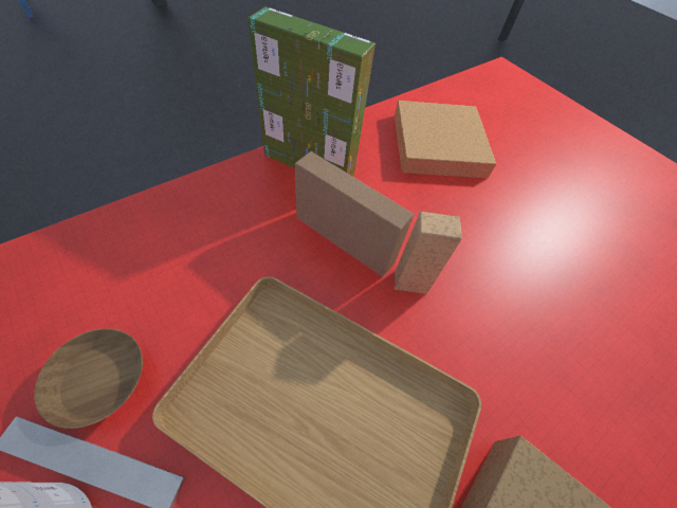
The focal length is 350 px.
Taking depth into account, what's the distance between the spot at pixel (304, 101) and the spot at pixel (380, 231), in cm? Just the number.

16.3

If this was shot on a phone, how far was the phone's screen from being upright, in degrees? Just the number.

56

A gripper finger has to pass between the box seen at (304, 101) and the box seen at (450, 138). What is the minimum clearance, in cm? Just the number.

6.4

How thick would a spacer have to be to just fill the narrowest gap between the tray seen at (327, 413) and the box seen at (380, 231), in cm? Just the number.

6.9

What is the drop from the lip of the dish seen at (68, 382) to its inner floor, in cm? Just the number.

1.4

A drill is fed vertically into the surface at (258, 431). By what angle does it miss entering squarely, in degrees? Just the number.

0

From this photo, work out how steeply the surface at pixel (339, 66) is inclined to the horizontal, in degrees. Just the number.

90

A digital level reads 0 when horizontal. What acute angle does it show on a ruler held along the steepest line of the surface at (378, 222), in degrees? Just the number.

89

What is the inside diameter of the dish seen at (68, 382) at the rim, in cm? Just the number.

7.5

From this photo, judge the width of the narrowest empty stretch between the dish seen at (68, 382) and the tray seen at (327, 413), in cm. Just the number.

2.3

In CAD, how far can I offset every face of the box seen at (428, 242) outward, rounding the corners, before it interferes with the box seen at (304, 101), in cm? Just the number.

12.7

